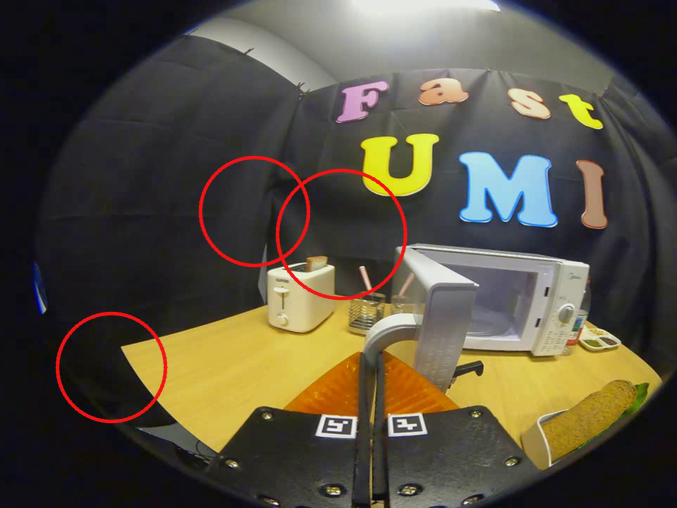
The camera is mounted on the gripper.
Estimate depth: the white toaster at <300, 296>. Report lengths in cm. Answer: 52
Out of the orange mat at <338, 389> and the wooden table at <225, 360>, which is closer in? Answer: orange mat
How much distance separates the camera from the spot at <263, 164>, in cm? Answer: 101
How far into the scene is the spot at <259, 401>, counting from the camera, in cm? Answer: 25
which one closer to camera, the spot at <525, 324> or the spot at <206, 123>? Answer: spot at <525, 324>
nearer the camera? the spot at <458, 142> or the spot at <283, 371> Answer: spot at <283, 371>
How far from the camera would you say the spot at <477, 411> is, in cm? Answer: 5
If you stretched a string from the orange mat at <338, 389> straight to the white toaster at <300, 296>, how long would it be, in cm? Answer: 44
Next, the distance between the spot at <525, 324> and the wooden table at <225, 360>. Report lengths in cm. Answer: 60
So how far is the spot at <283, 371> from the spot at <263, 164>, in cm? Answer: 102
